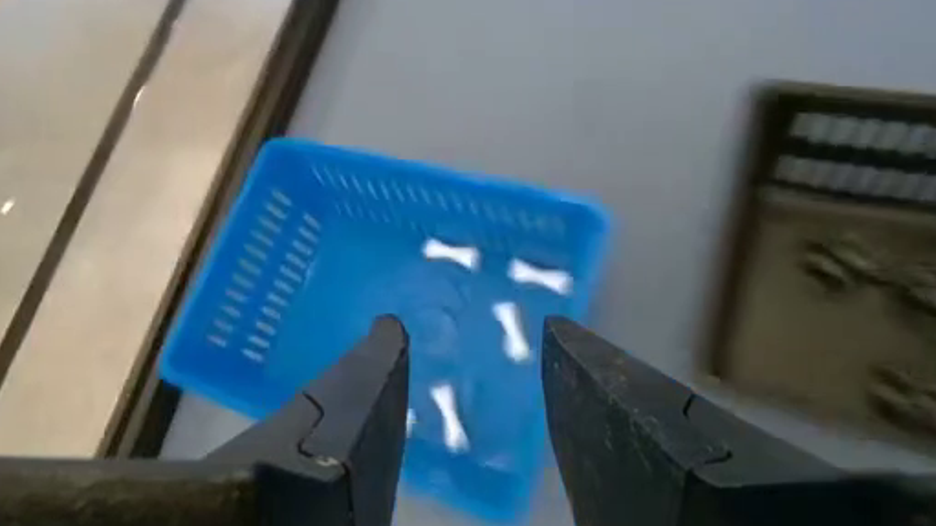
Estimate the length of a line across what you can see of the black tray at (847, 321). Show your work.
True size ≈ 11.1 cm
Edges: (843, 421), (873, 92)
Apparent size = √((873 - 843)² + (421 - 92)²) = 330 px
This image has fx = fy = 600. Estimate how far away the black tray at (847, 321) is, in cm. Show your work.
Depth = focal length × true size / apparent size = 600 × 11.1 / 330 = 20.2 cm
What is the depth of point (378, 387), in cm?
7.7
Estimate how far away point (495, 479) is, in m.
0.215
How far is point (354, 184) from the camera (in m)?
0.261
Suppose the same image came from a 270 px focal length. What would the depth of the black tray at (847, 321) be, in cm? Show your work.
Depth = focal length × true size / apparent size = 270 × 11.1 / 330 = 9.1 cm
